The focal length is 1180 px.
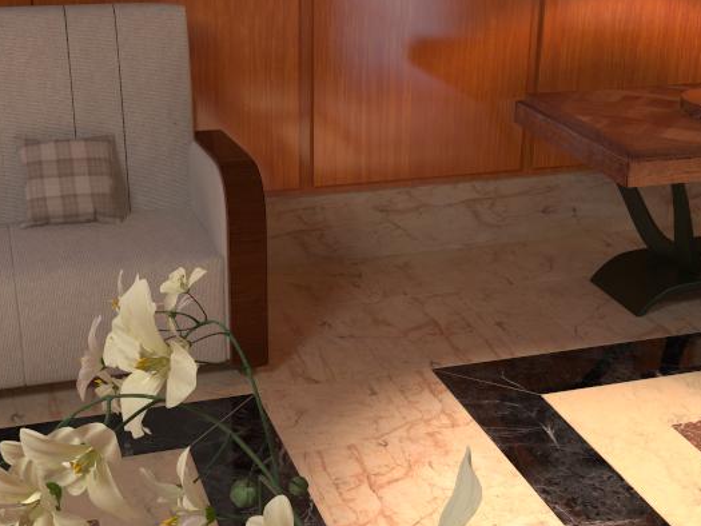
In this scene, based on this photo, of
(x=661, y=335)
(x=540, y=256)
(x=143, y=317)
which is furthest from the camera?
(x=540, y=256)

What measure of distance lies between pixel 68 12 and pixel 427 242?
5.00 feet

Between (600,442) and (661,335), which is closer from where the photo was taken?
(600,442)

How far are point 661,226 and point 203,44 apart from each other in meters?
1.90

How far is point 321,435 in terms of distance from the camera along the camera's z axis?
2.96 metres

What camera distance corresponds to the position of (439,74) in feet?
12.8

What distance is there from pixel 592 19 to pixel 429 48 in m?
0.59

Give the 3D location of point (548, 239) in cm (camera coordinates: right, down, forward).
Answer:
(72, -9, 430)

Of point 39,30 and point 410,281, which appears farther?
point 410,281

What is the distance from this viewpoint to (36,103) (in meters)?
3.23

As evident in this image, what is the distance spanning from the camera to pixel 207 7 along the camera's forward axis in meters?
3.59

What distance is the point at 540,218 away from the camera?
14.0ft

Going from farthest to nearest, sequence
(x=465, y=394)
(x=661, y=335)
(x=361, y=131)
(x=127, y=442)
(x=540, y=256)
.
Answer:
1. (x=540, y=256)
2. (x=361, y=131)
3. (x=661, y=335)
4. (x=465, y=394)
5. (x=127, y=442)

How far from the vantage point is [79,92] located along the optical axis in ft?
10.7

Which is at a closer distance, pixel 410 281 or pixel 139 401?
pixel 139 401

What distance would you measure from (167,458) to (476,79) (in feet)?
5.80

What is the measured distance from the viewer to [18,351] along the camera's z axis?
9.80ft

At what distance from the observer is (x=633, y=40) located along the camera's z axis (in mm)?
4084

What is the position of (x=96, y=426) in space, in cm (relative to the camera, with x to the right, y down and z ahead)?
(-18, 12, 85)

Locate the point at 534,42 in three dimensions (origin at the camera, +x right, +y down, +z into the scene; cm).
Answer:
(62, -75, 399)

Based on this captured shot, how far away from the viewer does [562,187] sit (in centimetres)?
426

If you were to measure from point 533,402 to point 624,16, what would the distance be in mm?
1576

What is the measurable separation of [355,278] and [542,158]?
0.80 metres
